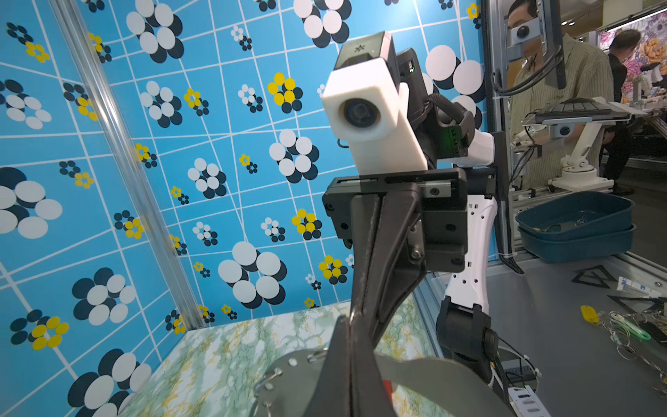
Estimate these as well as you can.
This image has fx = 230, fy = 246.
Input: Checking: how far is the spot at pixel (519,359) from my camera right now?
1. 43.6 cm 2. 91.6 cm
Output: 1
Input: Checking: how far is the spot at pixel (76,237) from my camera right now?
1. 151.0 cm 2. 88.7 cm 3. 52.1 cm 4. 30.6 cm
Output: 3
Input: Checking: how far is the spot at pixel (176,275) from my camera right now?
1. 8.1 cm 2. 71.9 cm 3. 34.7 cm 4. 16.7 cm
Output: 2
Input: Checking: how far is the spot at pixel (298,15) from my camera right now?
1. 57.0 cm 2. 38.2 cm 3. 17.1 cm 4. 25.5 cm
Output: 1
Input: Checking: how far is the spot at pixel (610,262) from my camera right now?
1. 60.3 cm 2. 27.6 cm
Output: 1
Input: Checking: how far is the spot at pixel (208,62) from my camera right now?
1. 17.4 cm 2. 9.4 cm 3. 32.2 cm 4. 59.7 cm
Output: 4
